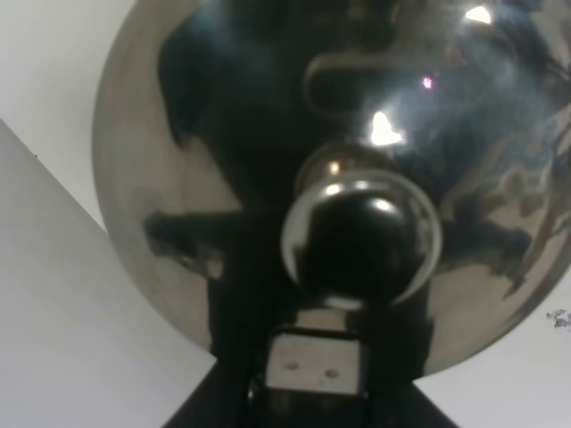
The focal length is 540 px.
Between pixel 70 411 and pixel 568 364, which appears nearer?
pixel 568 364

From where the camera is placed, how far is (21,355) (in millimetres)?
359

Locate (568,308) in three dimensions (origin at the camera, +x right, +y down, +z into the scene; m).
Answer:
(0.121, 0.041, 0.232)

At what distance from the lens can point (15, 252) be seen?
37.3cm

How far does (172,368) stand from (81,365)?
0.234 ft

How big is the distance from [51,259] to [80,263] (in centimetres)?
2.0

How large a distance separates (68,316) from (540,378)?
0.988 ft

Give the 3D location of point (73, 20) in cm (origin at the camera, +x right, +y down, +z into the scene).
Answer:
(-9.4, -8.6, 24.6)

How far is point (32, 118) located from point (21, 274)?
0.400 ft

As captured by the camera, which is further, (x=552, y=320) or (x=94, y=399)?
(x=94, y=399)

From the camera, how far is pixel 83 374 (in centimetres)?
38.1

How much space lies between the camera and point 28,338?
36.5cm

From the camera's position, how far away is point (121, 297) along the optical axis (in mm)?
413

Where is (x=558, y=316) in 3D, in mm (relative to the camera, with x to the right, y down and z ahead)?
(119, 46, 237)

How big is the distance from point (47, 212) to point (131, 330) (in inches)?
4.19

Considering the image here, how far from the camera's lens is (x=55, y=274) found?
0.387m

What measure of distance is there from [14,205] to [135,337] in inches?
5.05

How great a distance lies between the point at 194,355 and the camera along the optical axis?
1.440 ft

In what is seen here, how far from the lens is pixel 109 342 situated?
400mm

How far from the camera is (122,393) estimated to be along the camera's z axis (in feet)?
1.300
